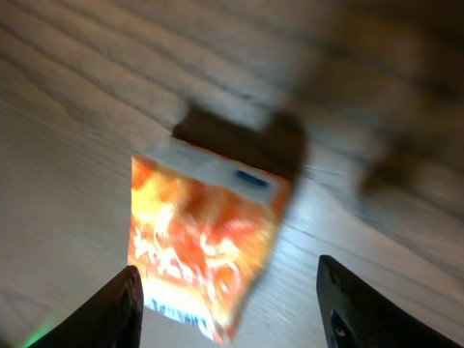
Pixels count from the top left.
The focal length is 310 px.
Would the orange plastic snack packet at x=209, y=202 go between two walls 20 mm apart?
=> No
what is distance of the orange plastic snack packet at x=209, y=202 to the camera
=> About 102 mm.
